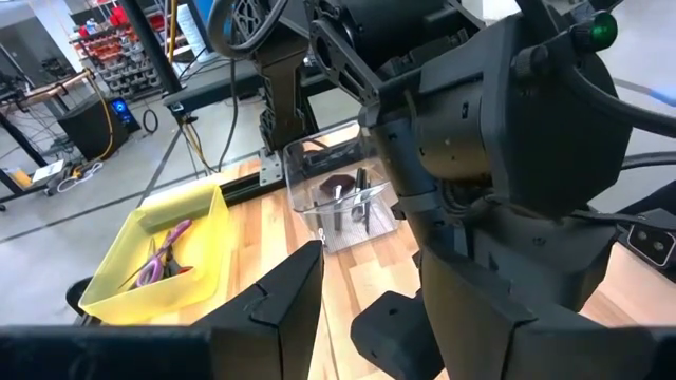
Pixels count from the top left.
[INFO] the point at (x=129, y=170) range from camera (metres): 3.635
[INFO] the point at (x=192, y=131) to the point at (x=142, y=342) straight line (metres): 1.327
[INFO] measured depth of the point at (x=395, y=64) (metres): 0.166
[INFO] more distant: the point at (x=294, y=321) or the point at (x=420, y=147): point at (x=420, y=147)
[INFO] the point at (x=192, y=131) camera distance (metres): 1.234
